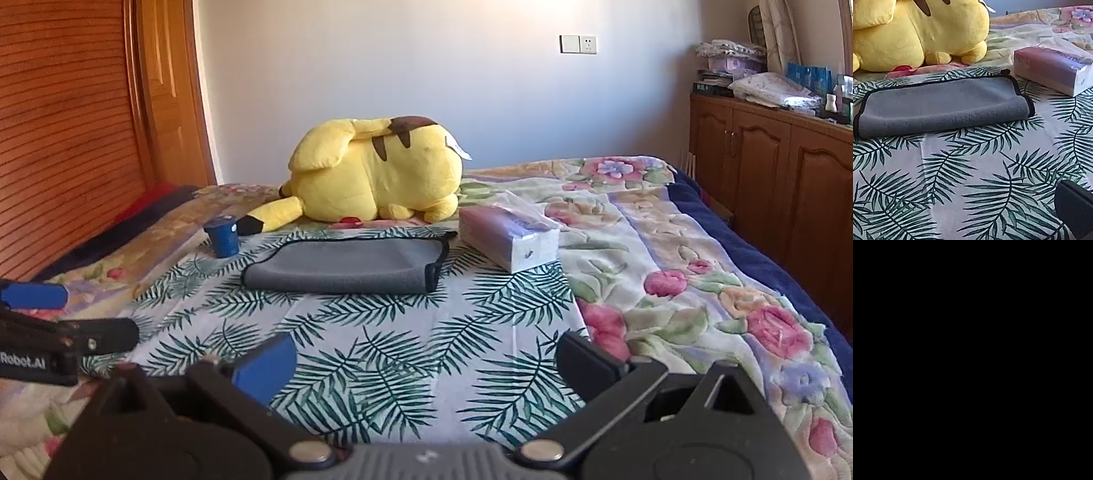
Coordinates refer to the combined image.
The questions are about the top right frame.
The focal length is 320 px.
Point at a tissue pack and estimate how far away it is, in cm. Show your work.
Location: (1056, 69)
Edge pixels: (1048, 88), (1058, 50)
Span in the image = sqrt((1058 - 1048)**2 + (88 - 50)**2) = 39 px
Real span ~ 7.6 cm
Depth = focal length * real span / span in the image = 320 * 7.6 / 39 = 62.4 cm
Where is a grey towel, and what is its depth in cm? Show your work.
Location: (944, 108)
Edge pixels: (854, 120), (1023, 94)
Span in the image = sqrt((1023 - 854)**2 + (120 - 94)**2) = 171 px
Real span ~ 29.9 cm
Depth = focal length * real span / span in the image = 320 * 29.9 / 171 = 56.0 cm
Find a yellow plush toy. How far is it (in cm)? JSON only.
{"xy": [907, 26], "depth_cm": 75.2}
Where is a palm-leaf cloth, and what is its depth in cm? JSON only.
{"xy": [950, 181], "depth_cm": 39.6}
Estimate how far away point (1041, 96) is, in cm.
58.0
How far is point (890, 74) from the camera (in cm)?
75.3
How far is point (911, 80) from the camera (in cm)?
67.6
